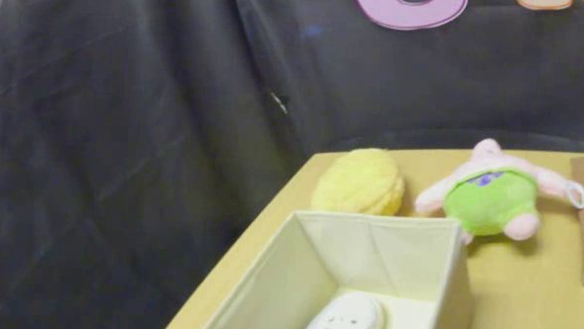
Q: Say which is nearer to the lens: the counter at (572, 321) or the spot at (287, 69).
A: Pretty sure it's the counter at (572, 321).
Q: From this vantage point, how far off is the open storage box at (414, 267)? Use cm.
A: Looks like 29.9 centimeters.
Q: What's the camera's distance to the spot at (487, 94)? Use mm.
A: Maybe 637 millimeters.
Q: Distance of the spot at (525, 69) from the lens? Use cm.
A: Roughly 54.4 centimeters.
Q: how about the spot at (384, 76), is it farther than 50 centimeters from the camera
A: Yep.
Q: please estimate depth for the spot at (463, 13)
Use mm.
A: 570 millimeters, roughly.
